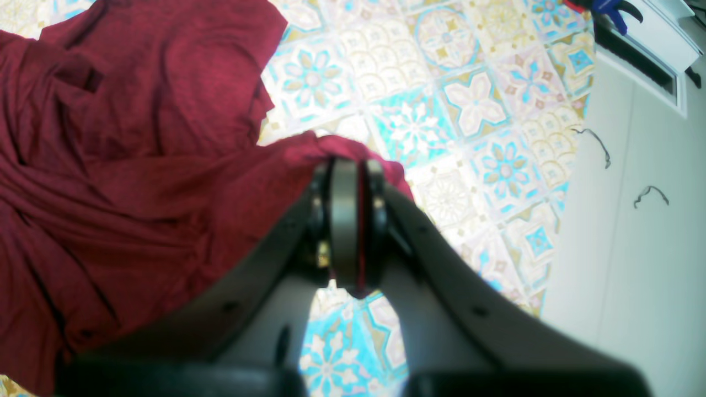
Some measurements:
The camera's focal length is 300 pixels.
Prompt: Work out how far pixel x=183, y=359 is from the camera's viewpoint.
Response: 44 millimetres

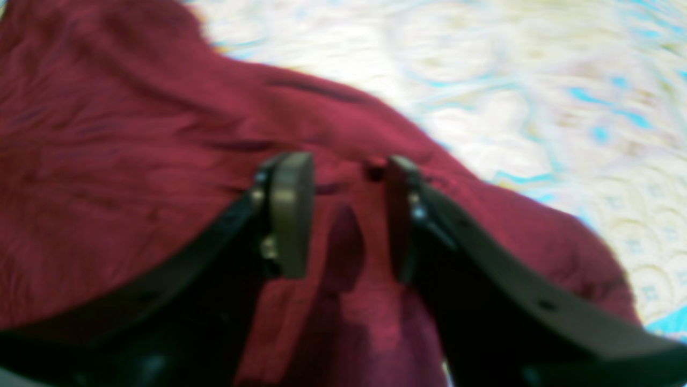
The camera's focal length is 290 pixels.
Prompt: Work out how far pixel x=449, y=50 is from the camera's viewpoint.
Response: 228 millimetres

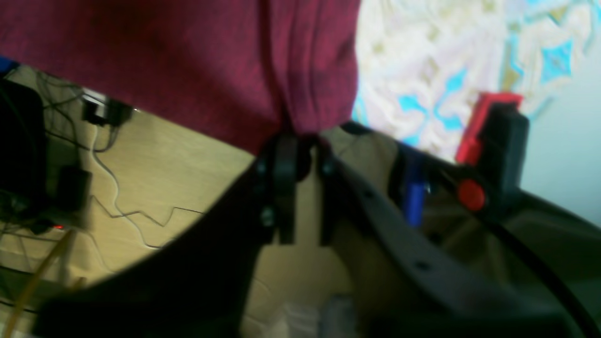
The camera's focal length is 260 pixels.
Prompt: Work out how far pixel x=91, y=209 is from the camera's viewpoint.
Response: 963 millimetres

